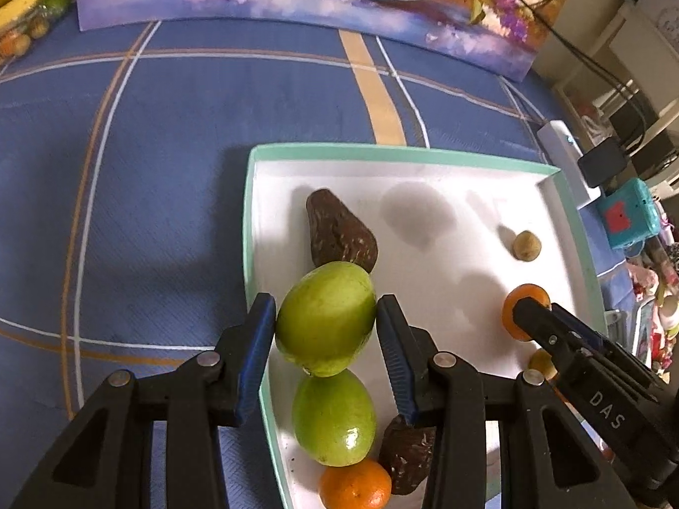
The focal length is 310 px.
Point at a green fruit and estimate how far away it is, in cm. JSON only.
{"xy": [326, 316], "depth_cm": 10.6}
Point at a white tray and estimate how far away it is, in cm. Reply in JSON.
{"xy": [445, 214], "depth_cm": 20.5}
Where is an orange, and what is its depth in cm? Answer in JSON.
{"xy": [522, 291], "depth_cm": 16.1}
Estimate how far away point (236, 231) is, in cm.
16.6
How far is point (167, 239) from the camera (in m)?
0.153
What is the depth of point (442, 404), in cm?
6.2
